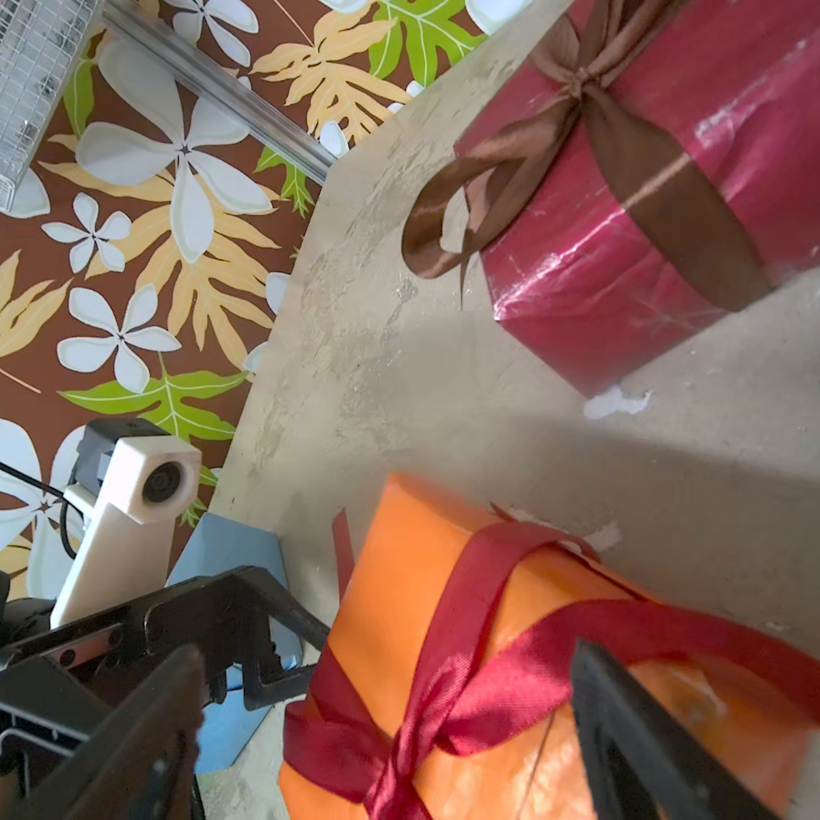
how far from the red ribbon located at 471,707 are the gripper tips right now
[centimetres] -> ~4.5 cm
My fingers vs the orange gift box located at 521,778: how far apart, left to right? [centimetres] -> right: 3.3 cm
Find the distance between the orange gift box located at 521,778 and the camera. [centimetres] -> ~11.3 cm
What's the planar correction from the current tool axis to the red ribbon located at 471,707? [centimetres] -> right: 2.3 cm / down: 3.6 cm
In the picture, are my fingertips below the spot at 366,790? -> no
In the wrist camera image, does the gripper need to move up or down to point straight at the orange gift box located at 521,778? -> down
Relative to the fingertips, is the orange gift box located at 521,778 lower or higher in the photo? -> lower
